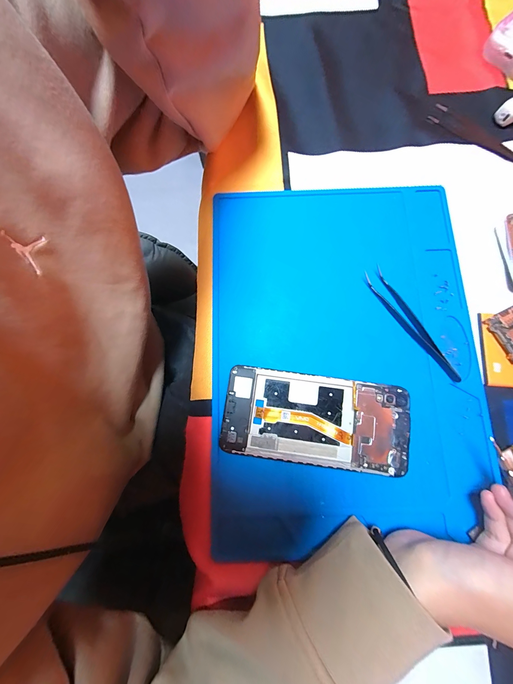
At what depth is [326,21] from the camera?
0.325 m

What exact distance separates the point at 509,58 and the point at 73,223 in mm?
475

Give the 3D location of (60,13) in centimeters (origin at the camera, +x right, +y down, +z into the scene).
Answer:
(-12.1, -20.2, 16.7)

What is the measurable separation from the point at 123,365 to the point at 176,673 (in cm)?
27.0

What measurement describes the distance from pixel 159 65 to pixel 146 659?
1.423ft

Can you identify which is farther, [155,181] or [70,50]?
[155,181]

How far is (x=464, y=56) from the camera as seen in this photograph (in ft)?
1.020

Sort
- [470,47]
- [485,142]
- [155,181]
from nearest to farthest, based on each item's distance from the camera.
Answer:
[485,142] < [470,47] < [155,181]

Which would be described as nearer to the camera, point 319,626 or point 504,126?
point 319,626

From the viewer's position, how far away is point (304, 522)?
21.1 centimetres

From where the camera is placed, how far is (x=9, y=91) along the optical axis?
0.546 feet

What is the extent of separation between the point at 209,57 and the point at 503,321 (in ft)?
1.004

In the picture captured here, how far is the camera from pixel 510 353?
0.231m

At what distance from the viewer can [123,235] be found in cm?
26.5

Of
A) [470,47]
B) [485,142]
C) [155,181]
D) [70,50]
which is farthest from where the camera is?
[155,181]

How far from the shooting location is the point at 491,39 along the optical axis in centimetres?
29.6

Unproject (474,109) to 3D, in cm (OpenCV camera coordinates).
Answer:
(23.3, -24.8, 29.0)

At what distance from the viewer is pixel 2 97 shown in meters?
0.166

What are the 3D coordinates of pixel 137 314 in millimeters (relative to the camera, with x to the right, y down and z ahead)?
(-142, -33, 324)

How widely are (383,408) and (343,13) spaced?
1.516ft

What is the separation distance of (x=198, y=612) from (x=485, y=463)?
25.0 cm

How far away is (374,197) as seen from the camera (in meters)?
0.268

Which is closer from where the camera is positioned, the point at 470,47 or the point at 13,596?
the point at 13,596
